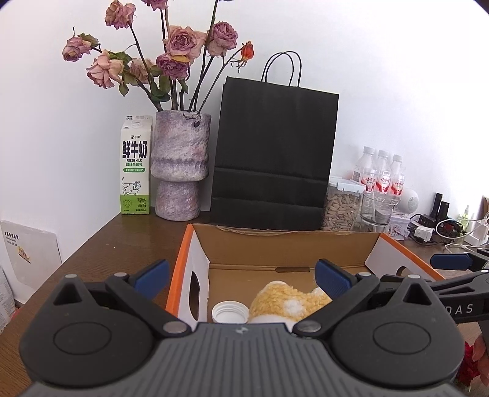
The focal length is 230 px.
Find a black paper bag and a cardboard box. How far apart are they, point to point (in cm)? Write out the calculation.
Black paper bag: pixel (275, 138), depth: about 45.9 cm
Cardboard box: pixel (221, 264), depth: about 33.4 cm
Gap across the image: about 24.8 cm
Depth gap = 45.9 - 33.4 = 12.5 cm
Straight-line distance = sqrt(gap across the image^2 + depth gap^2) = sqrt(24.8^2 + 12.5^2) = 27.8 cm
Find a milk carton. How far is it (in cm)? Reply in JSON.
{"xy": [136, 129], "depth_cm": 44.9}
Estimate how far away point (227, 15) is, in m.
0.455
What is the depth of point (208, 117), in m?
0.465
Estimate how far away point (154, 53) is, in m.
0.475
